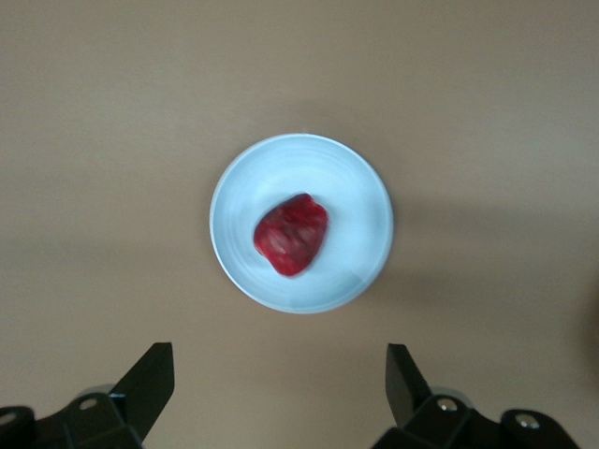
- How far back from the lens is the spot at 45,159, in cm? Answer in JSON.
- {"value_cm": 42.0}
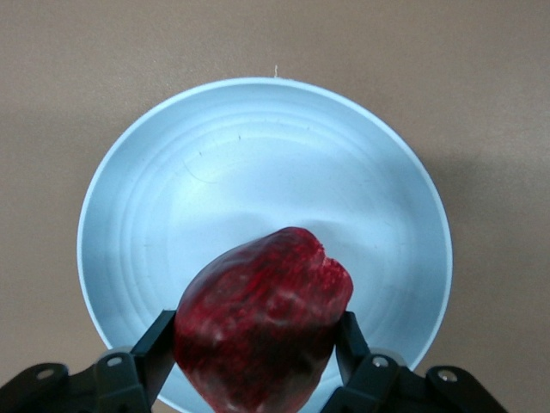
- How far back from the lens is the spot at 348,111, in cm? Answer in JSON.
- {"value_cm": 16.1}
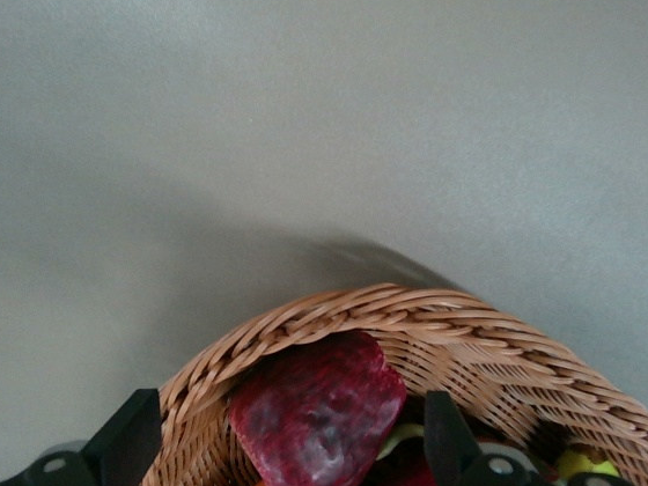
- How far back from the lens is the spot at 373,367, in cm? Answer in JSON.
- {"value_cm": 20.3}
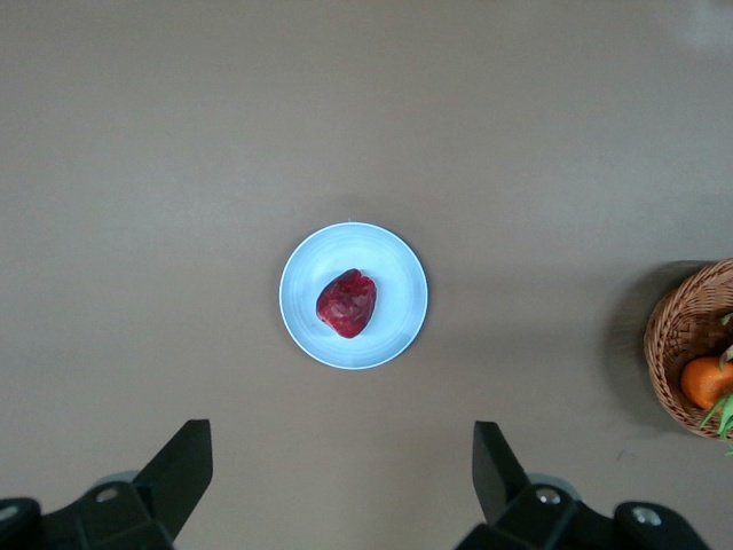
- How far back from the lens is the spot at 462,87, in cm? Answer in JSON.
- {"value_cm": 59.1}
